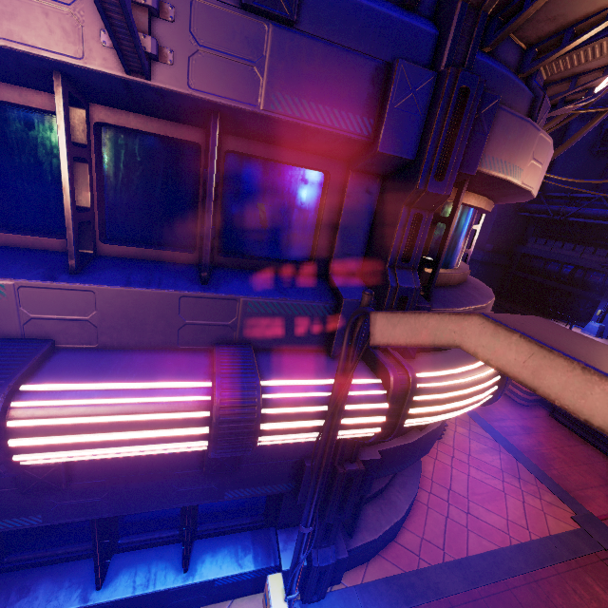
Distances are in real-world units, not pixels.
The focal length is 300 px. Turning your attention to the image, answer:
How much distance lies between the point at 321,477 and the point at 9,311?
3211 millimetres

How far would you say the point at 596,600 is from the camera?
6.01 m

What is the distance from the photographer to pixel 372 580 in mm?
5652

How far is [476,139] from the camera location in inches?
123

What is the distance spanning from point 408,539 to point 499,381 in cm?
456

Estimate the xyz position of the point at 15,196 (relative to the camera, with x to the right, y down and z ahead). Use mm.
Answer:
(-2799, -1047, 2951)

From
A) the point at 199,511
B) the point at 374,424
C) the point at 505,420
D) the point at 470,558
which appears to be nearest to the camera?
the point at 374,424

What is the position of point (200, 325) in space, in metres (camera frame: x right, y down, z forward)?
(-1.08, 0.22, 3.19)

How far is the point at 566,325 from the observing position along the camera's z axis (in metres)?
24.0

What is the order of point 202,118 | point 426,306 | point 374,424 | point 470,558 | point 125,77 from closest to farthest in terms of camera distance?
point 125,77 < point 202,118 < point 374,424 < point 426,306 < point 470,558

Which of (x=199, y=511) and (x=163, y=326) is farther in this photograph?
(x=199, y=511)

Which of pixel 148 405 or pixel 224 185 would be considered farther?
pixel 224 185

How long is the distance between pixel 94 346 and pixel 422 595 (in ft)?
22.9

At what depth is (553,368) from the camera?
899 millimetres

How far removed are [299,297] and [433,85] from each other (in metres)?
2.40

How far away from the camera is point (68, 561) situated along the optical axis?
14.8ft

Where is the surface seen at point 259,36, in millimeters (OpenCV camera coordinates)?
(-356, -2153, 2447)

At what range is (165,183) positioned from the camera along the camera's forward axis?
325 cm

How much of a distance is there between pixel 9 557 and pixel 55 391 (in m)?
4.18

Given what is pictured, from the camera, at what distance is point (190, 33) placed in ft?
7.63

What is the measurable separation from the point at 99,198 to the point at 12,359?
5.43 ft

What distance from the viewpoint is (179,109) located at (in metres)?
2.70

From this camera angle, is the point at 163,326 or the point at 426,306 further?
the point at 426,306
